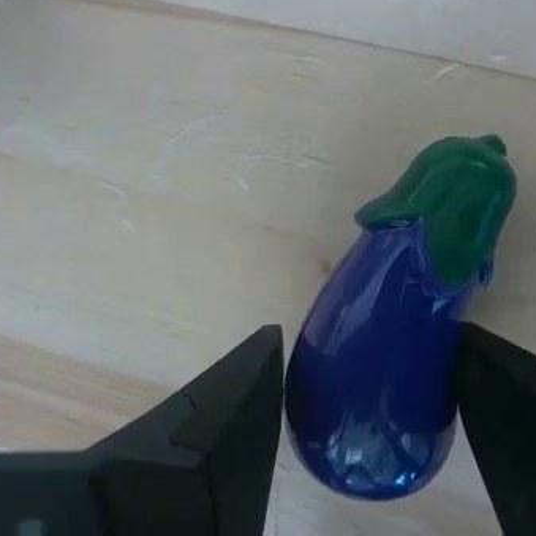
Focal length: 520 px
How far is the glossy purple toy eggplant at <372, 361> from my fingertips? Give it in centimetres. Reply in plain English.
From the fingertips, the distance to the glossy purple toy eggplant at <372, 361> comes to 2.0 cm.
